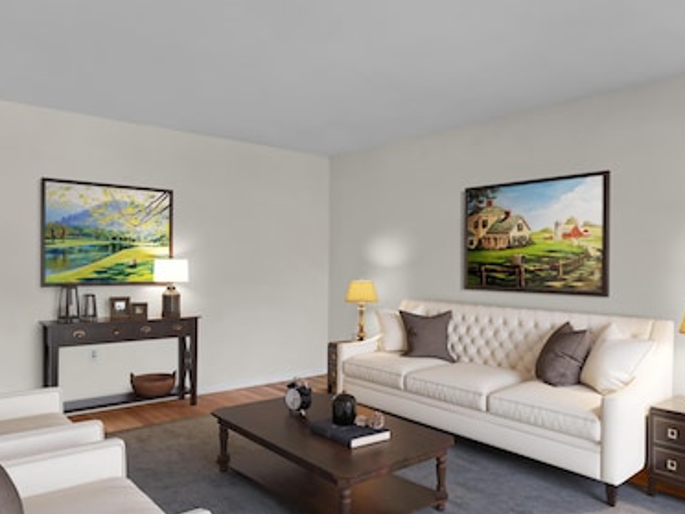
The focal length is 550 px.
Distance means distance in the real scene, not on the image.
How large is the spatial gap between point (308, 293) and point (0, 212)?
3113 mm

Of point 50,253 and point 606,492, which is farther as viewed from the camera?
point 50,253

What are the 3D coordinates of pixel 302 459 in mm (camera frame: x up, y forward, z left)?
(-989, 2692, 194)

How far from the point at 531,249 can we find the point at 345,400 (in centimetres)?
221

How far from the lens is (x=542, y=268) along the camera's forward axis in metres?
4.41

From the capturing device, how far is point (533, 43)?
3147 millimetres

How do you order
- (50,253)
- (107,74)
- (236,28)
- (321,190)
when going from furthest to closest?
(321,190), (50,253), (107,74), (236,28)

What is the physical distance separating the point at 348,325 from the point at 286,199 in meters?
1.56

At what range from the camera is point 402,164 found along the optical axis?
5.64 meters

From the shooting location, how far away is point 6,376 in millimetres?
4356

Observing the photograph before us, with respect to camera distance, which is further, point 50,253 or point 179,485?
point 50,253

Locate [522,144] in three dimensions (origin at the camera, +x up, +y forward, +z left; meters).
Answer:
(0.93, 4.57, -1.49)

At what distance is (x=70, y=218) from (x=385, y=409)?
10.1 feet

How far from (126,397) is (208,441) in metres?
1.41

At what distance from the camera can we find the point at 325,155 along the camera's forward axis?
6.42 m

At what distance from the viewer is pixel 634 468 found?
3.13 m

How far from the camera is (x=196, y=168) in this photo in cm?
542

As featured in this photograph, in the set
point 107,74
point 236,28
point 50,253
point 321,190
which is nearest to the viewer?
point 236,28

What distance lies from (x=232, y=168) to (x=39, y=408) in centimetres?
324

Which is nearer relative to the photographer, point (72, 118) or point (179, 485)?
point (179, 485)

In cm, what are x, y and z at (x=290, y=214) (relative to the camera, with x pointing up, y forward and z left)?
(47, 615, 59)

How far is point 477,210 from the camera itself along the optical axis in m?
4.88

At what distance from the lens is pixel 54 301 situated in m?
4.60
